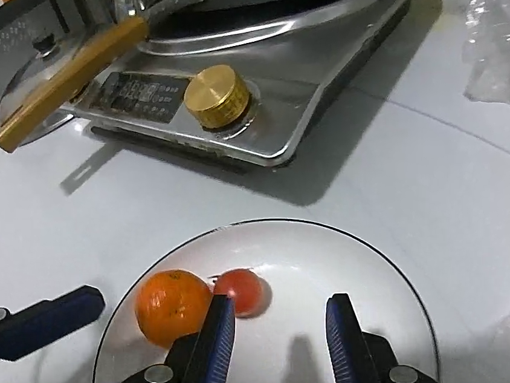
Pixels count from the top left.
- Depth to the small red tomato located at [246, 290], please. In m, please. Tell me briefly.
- It's about 0.198 m away.
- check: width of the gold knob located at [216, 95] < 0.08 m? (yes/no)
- Yes
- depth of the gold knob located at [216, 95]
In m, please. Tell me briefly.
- It's roughly 0.216 m from the lens.
